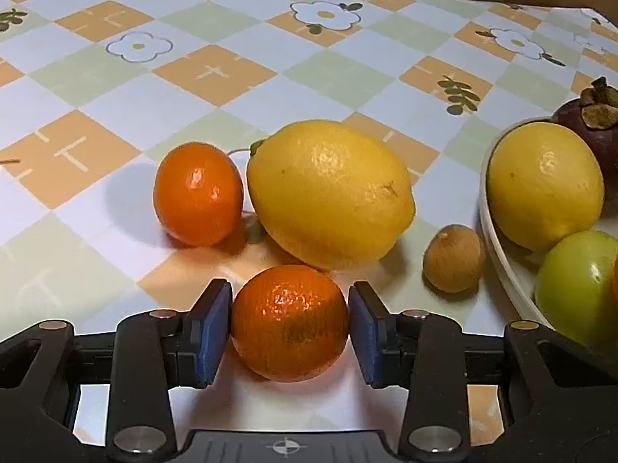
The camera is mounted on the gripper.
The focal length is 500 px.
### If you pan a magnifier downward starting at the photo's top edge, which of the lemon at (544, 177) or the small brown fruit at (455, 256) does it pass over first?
the lemon

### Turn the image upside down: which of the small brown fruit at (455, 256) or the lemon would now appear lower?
the lemon

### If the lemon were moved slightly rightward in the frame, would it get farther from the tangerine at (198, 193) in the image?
yes

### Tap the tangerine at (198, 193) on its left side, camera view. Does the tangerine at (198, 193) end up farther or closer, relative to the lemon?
closer

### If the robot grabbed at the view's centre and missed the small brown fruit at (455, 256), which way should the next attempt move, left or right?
right

